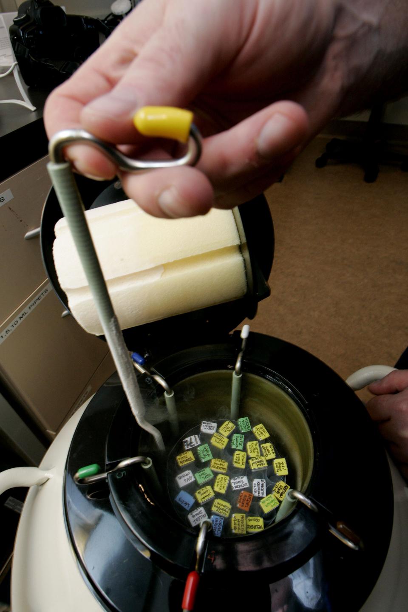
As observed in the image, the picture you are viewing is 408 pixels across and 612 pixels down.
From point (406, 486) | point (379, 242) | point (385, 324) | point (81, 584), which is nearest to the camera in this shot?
point (81, 584)

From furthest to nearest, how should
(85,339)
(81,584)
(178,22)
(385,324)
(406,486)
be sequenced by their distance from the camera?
(385,324) → (85,339) → (406,486) → (81,584) → (178,22)

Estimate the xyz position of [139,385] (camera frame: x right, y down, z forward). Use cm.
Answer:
(-9, 11, 52)

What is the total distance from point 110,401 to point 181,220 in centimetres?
27

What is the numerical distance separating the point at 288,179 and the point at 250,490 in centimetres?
204

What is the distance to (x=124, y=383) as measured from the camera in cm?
34

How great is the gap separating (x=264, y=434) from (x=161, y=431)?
0.53 ft

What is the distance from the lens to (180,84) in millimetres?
288

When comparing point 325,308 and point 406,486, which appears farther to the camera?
point 325,308

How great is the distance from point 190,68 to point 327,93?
0.25 meters

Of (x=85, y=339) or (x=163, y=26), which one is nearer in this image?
(x=163, y=26)

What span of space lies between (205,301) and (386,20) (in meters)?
0.44

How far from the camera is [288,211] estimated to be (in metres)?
1.97

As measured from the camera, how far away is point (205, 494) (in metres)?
0.51

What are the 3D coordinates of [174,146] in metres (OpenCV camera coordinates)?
(-0.03, -0.15, 0.34)

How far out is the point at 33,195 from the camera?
761 millimetres

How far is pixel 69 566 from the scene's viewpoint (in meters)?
0.41

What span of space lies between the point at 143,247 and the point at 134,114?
7.6 inches

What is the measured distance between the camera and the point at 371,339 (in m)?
1.36

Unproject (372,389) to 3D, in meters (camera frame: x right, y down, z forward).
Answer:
(0.28, 0.14, 0.60)

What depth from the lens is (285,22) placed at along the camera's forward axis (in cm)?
37

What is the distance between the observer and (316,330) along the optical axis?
1.41 m

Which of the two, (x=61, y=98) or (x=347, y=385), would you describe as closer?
(x=61, y=98)
